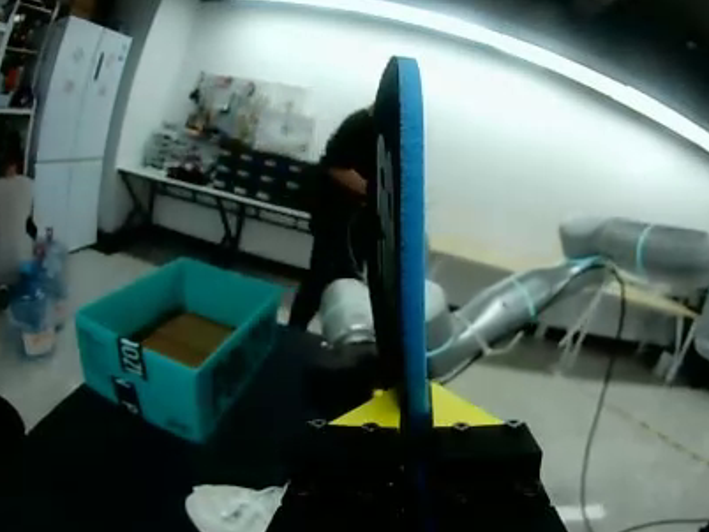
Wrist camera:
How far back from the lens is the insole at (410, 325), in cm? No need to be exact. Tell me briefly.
Maybe 9 cm.
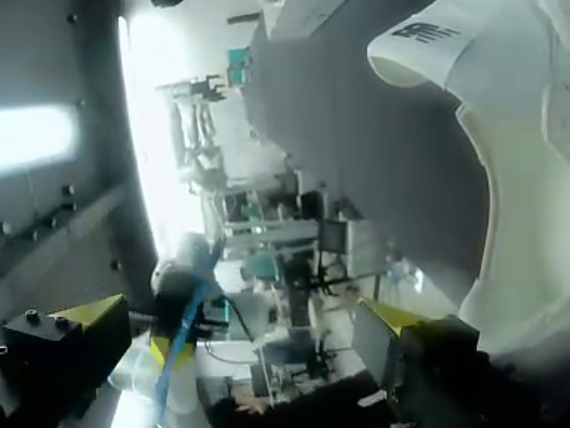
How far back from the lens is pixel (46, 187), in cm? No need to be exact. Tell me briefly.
Maybe 257 cm.
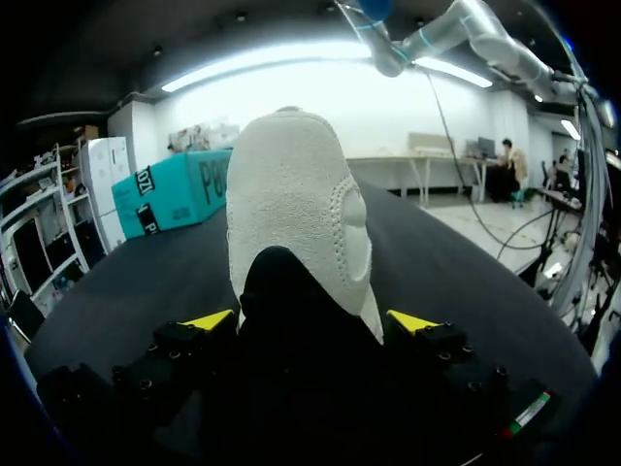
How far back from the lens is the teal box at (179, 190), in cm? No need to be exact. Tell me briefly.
Maybe 36 cm.
